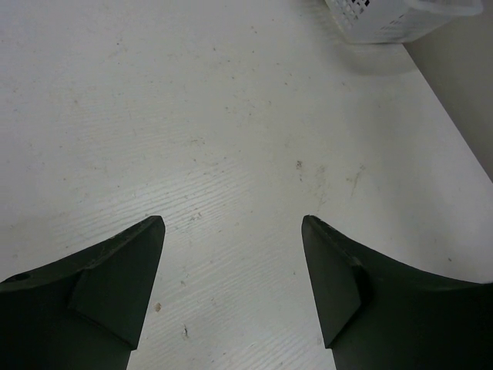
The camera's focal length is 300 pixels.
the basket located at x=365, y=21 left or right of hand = right
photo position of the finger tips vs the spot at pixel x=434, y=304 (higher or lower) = higher
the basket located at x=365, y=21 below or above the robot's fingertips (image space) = above
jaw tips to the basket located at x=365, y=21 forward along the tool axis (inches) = 15
